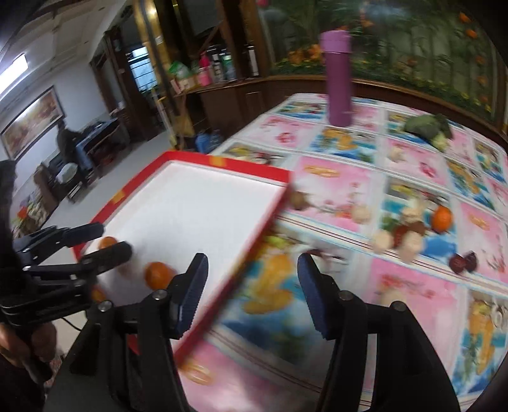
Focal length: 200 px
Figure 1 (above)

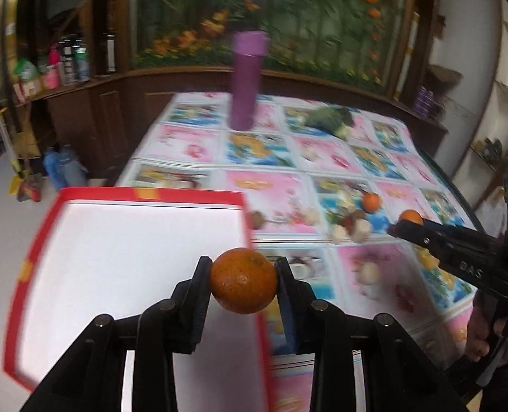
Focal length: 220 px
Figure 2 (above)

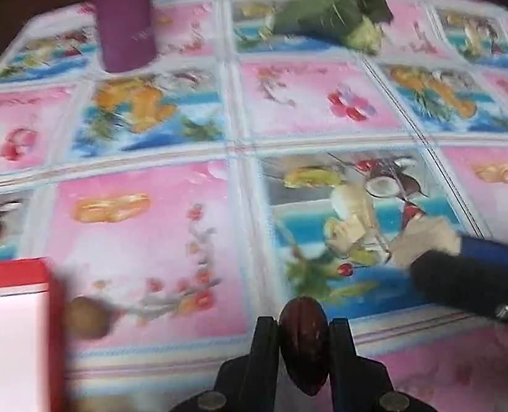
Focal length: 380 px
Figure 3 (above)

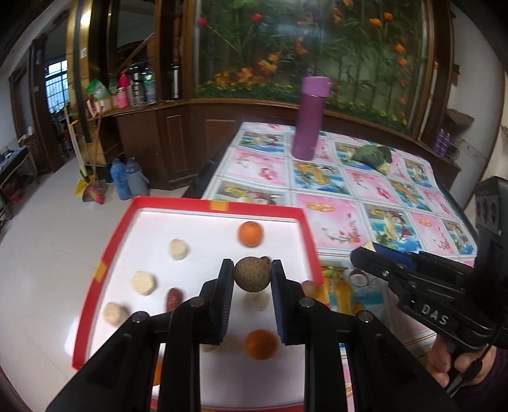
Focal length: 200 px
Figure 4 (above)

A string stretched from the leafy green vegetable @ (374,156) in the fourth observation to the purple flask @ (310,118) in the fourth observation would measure 23.9 cm.
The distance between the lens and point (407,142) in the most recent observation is 107.9 cm.
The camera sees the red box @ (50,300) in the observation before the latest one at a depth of 16.0 cm.
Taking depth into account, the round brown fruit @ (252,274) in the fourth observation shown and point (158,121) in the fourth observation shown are 143.2 cm apart.
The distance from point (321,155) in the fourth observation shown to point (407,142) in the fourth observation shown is 121.1 cm.
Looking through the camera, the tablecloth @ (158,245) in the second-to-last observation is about 21.5 cm away.
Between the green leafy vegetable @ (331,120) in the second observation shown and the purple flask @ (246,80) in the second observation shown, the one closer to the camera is the purple flask.
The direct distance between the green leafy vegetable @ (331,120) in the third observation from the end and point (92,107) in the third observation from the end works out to 134.6 cm.
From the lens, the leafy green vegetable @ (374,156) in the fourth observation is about 47.4 cm away.
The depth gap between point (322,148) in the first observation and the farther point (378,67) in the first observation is 45.0 cm.
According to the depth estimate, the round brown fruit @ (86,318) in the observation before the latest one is 16.5 cm from the camera.
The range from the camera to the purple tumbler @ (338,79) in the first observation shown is 30.6 cm.
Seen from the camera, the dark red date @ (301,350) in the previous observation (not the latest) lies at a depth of 11.1 cm.
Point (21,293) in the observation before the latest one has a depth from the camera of 18.2 cm.
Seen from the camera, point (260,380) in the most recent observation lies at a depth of 13.6 cm.
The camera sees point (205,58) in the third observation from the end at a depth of 109.4 cm.
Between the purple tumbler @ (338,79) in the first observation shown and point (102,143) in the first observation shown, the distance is 426.9 cm.
